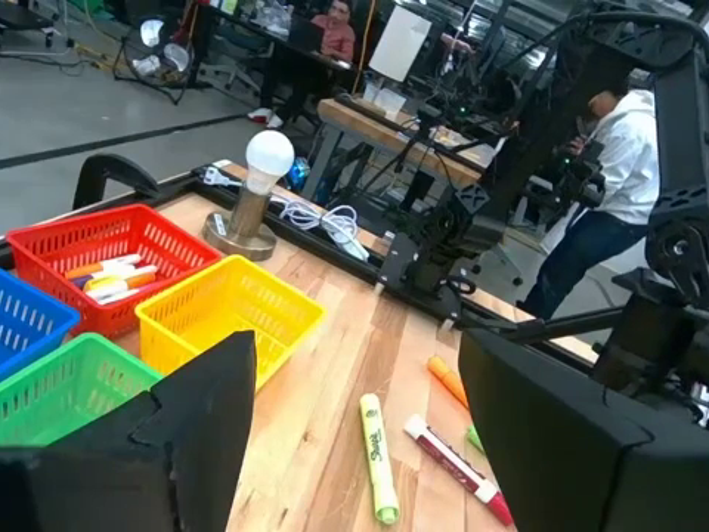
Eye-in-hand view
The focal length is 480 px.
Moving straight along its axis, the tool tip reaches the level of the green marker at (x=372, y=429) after 24.6 cm.
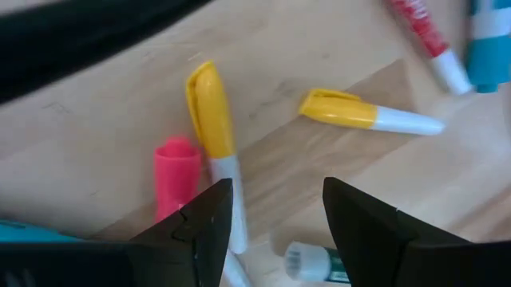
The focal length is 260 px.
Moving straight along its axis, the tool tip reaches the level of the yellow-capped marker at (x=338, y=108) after 2.0 cm.
